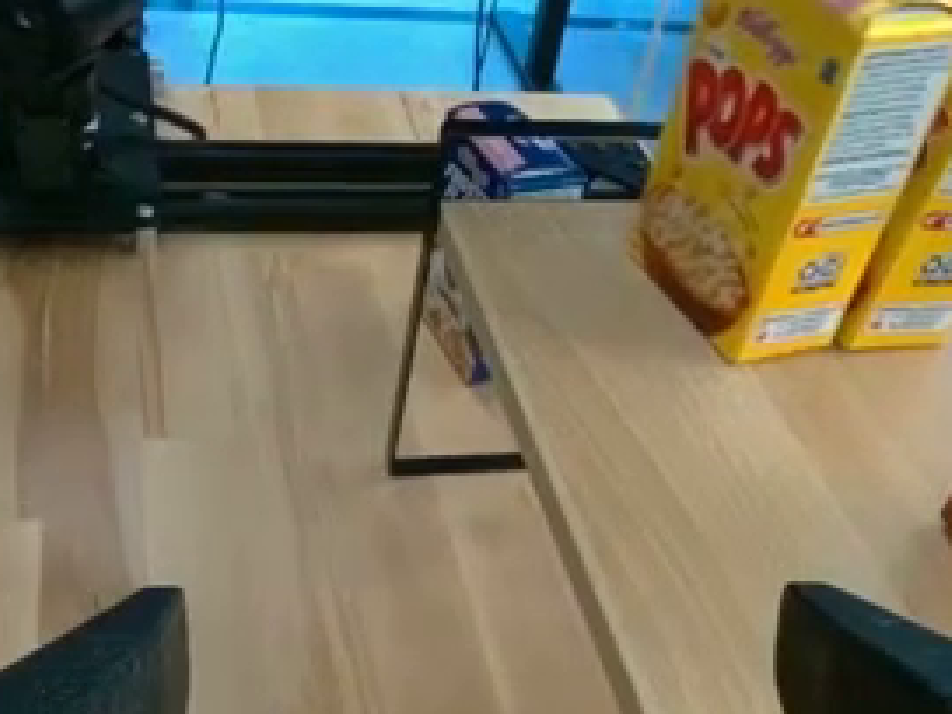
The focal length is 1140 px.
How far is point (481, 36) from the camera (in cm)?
287.9
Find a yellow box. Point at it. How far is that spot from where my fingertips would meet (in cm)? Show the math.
Where the fingertips would meet: at (498, 626), depth ≈ 10.9 cm
Yellow box: at (831, 36), depth ≈ 31.8 cm
Forward = object depth − fingertip depth = 31.8 − 10.9 = 20.9 cm
Right of the fingertips ≈ 11.4 cm
Down from the fingertips ≈ -13.0 cm
Distance = √(forward² + right² + down²) = √(20.9² + 11.4² + (-13.0)²) = 27.1 cm
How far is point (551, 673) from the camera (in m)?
0.469
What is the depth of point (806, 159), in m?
0.337
